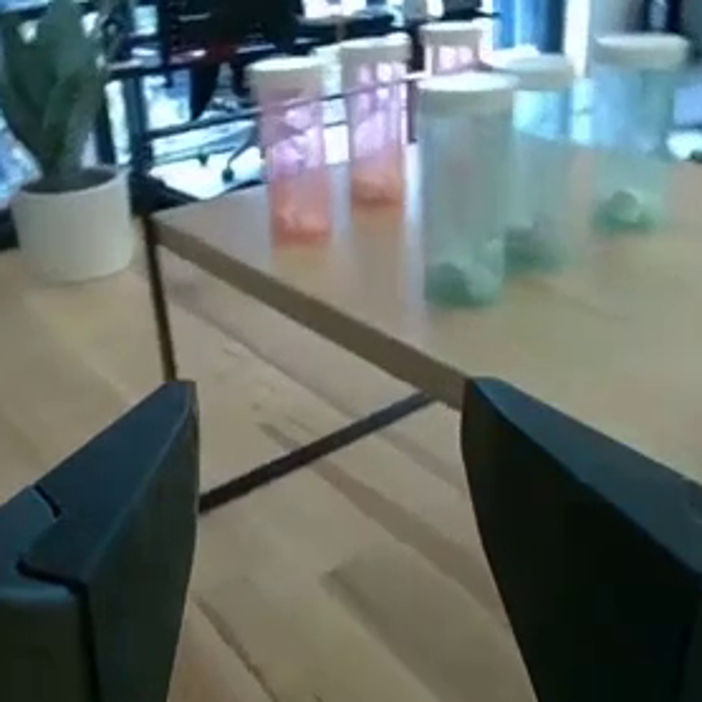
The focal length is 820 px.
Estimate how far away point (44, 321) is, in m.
0.601
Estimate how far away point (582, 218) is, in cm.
29.0
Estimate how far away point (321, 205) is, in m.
0.293
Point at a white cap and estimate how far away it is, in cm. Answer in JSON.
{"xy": [630, 51], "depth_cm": 25.1}
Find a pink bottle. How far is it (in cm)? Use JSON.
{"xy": [286, 79], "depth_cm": 26.9}
